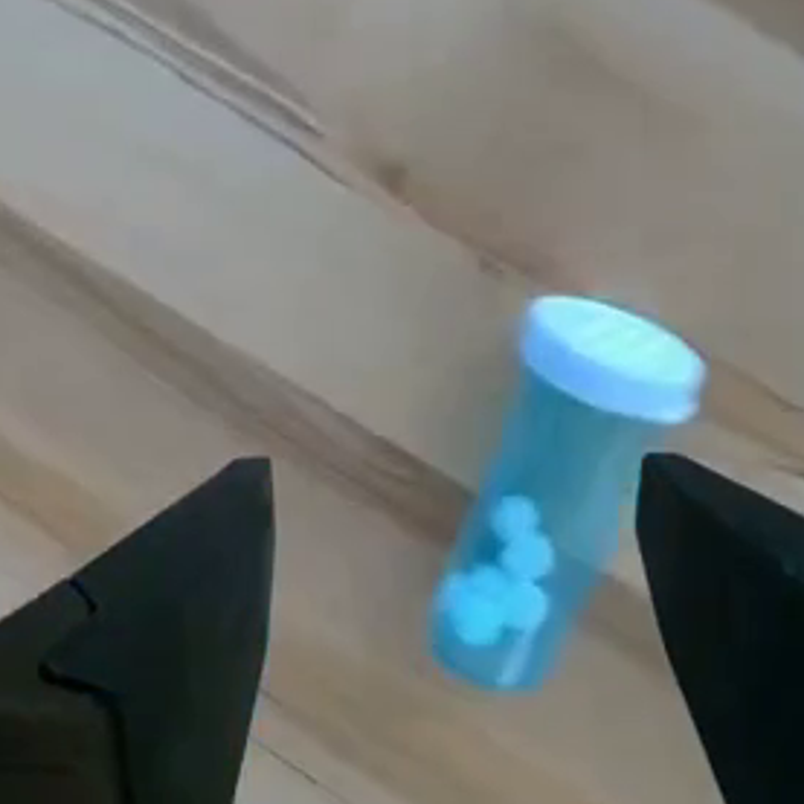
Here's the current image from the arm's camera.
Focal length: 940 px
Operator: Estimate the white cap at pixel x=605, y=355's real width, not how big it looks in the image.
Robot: about 2.7 cm
